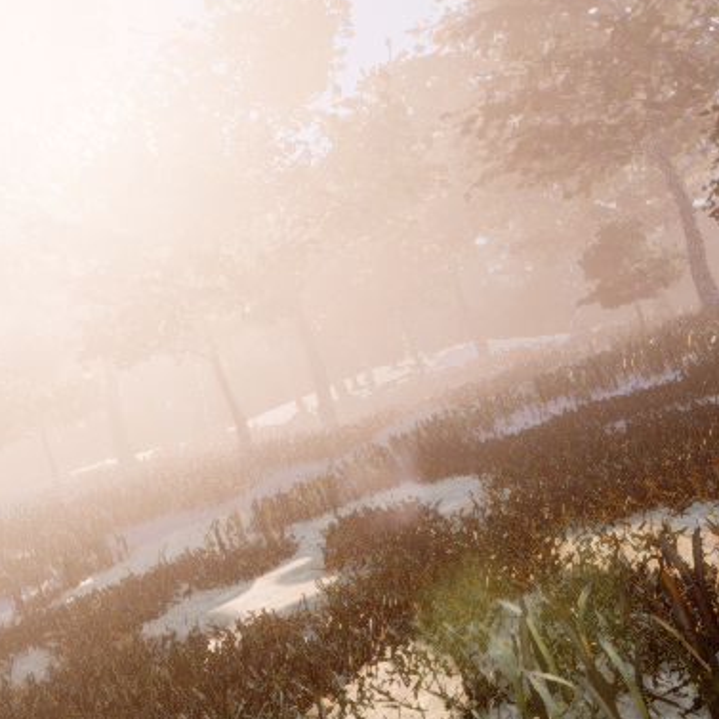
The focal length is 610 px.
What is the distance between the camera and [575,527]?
9.47 m

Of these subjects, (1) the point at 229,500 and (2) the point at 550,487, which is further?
(1) the point at 229,500

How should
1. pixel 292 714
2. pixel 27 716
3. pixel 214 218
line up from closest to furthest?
pixel 292 714
pixel 27 716
pixel 214 218

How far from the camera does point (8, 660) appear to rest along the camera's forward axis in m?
11.6

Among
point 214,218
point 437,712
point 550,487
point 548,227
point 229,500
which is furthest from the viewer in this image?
point 548,227

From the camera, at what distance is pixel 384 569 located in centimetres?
956

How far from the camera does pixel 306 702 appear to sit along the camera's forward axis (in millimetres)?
6289

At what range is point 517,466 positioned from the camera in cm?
1439

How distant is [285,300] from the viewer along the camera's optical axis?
151 ft

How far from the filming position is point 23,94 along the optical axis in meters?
44.9

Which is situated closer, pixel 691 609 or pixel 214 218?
pixel 691 609

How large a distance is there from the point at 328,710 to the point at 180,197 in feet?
123

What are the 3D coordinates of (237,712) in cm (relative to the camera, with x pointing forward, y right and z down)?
(638, -136, 389)

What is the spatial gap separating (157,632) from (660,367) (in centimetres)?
1853

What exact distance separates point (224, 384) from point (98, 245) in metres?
12.6

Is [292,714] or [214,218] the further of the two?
[214,218]

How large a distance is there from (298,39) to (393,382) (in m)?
43.2

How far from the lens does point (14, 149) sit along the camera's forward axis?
3735 centimetres

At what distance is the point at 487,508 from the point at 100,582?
42.5 ft

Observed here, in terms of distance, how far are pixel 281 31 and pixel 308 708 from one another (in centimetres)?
5255

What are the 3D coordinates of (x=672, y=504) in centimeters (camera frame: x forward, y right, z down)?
(846, 407, 195)

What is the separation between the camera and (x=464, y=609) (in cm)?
739

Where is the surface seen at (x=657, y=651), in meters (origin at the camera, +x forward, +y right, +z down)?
(5.14, 2.40, 2.40)
